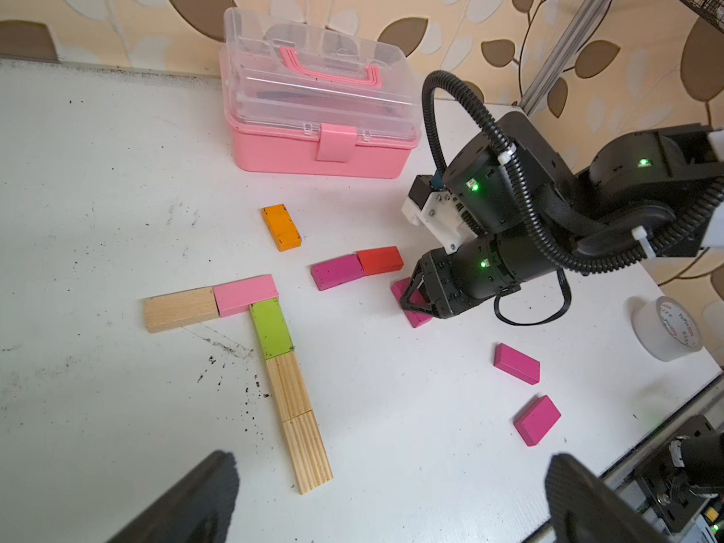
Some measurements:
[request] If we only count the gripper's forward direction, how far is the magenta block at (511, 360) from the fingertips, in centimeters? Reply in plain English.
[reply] The approach-axis offset between the TCP and the magenta block at (511, 360) is 26.6 cm.
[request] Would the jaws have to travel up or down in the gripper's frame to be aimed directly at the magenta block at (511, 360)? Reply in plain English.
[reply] In the gripper frame, the vertical direction toward the magenta block at (511, 360) is down.
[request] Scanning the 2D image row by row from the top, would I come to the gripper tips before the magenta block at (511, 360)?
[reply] No.
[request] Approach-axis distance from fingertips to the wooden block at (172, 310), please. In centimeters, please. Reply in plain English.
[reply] The along-axis distance from the fingertips to the wooden block at (172, 310) works out to 20.5 cm.
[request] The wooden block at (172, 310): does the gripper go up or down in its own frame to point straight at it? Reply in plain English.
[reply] To aim directly at the wooden block at (172, 310), the end effector must shift, in its own frame, down.
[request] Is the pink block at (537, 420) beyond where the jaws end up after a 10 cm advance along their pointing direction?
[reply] Yes
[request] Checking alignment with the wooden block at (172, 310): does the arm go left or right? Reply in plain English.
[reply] From the hand's current position, the wooden block at (172, 310) is to the left.
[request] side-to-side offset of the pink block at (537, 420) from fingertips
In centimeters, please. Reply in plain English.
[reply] Taken left-right from the claw, the pink block at (537, 420) is located 17.2 cm to the right.
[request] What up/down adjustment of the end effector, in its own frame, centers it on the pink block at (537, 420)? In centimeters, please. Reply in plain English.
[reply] The up/down offset of the pink block at (537, 420) from the tool axis, in gripper coordinates, is 22.0 cm down.
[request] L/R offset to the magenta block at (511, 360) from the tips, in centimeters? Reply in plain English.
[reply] Laterally, the magenta block at (511, 360) lies away from the gripper tips by 15.2 cm to the right.
